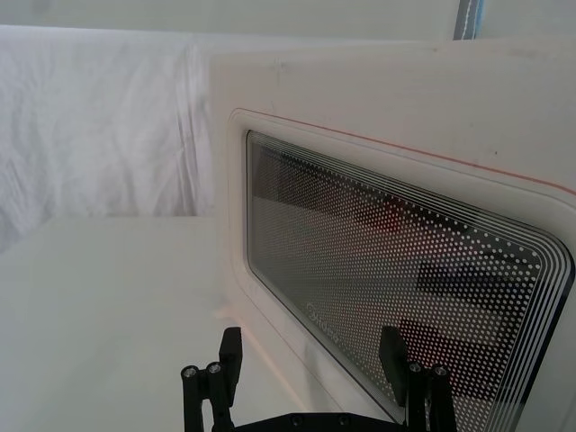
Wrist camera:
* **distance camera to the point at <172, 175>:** 675 millimeters
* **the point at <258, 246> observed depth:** 304 millimeters
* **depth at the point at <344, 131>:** 184 millimeters
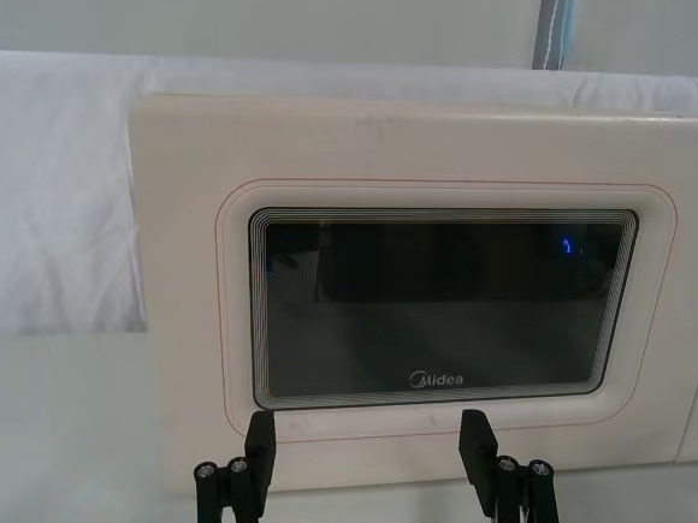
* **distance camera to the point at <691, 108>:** 638 millimeters
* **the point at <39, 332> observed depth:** 591 millimeters
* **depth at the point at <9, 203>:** 545 millimeters
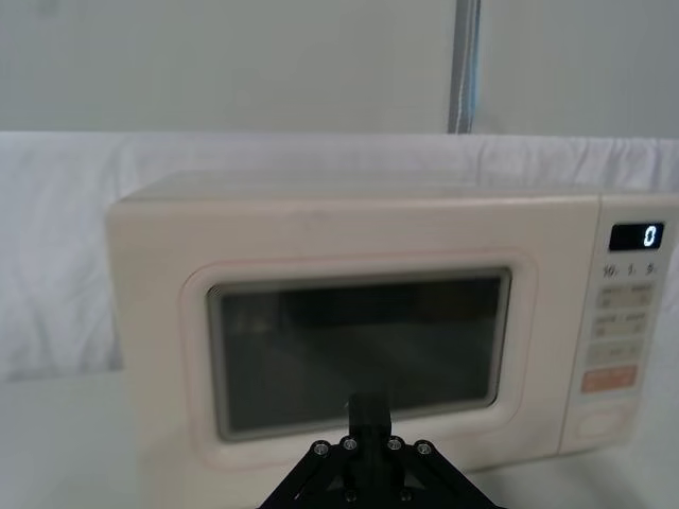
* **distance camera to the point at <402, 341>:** 320 millimeters
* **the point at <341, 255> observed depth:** 280 millimeters
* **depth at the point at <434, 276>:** 307 millimeters
